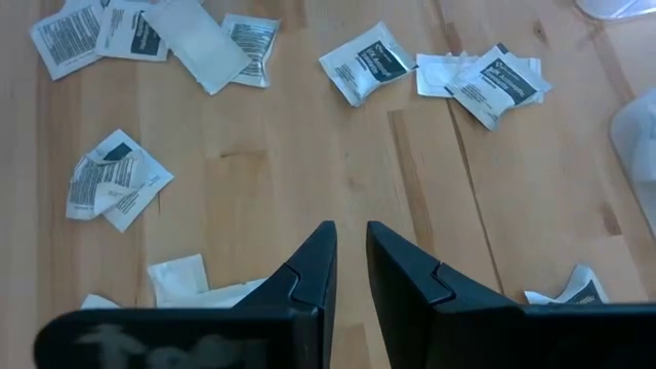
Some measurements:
Operator: With x growing to the right, is centre_x minus the plain white packet located at (212,56)'s x less than zero?
(a) yes (b) no
Robot: (b) no
Operator: If this photo were flipped horizontally, which side would the square packet located at (495,85) be on, left or right?
(a) right (b) left
Robot: (b) left
Operator: If the camera were centred on the square packet located at (495,85) and should pan to centre the barcode packet located at (370,62), which pan direction would be an error, left or right?
(a) left (b) right
Robot: (b) right
Operator: If the image were rotated by four quarter turns, would the plain white packet located at (212,56) sit on the left or right?
(a) left (b) right
Robot: (a) left
